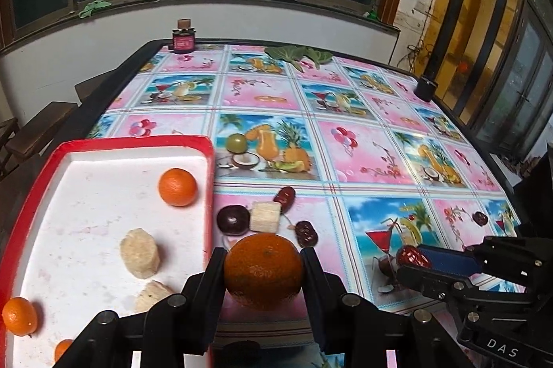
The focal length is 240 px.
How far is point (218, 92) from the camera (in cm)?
39.0
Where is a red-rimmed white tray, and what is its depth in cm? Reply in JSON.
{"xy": [93, 191], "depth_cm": 22.2}
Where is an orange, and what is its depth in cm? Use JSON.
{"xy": [263, 264], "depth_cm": 9.9}
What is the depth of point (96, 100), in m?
0.351
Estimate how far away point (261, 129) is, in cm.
33.0
